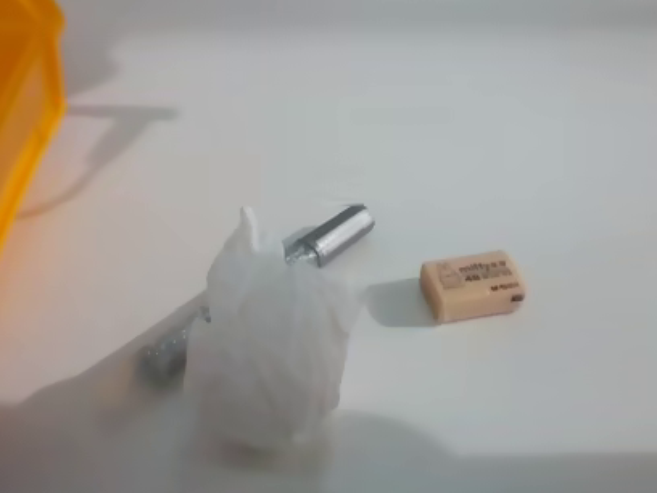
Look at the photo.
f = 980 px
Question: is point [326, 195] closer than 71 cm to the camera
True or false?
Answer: true

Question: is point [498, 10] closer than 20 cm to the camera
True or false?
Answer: false

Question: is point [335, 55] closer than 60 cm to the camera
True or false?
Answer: true

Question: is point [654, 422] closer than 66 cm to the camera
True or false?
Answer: true

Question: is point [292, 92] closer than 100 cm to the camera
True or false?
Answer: true

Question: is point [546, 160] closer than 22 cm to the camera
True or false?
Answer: false

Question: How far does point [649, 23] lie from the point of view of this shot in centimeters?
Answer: 51.4 cm

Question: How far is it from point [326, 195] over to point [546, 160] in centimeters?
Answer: 9.7 cm

